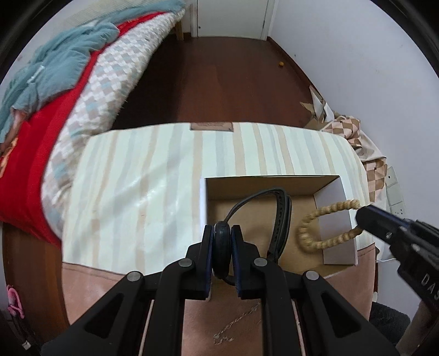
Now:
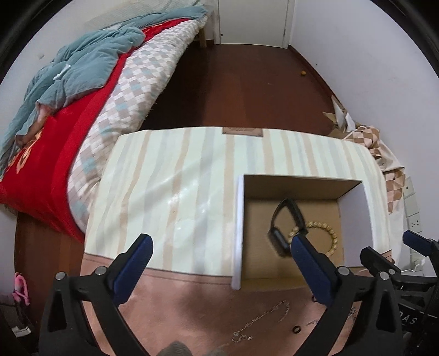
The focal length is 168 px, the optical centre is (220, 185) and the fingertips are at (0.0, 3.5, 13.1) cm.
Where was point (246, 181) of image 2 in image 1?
[208, 184]
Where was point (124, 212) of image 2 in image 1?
[95, 218]
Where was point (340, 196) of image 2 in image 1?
[316, 191]
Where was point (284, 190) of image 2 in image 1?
[253, 189]
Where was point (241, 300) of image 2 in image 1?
[219, 303]
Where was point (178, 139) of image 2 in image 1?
[145, 138]
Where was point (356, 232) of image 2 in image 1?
[334, 228]
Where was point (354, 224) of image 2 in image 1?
[332, 220]
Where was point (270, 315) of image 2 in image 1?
[249, 316]
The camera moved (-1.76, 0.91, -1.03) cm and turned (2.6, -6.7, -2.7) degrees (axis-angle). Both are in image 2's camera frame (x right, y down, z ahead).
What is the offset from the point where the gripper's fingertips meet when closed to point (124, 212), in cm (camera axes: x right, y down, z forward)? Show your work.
Same point in image 1: (95, 218)
Lens distortion: too large to triangulate
Estimated depth: about 23.3 cm
Right of the camera: about -15.3 cm
Down from the camera: about 4.2 cm
From the fingertips = (right, down, depth) - fingertips = (-15.3, 4.2, 23.3) - (0.0, 3.5, 13.1) = (-15.3, 0.7, 10.2) cm
Between the fingers? no
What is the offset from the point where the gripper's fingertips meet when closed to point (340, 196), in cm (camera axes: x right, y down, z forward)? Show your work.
Same point in image 1: (316, 191)
Lens distortion: too large to triangulate
Estimated depth: about 21.4 cm
Right of the camera: about 18.7 cm
Down from the camera: about 1.6 cm
From the fingertips = (right, down, depth) - fingertips = (18.7, 1.6, 21.4) - (0.0, 3.5, 13.1) = (18.7, -1.9, 8.3) cm
Between the fingers? no
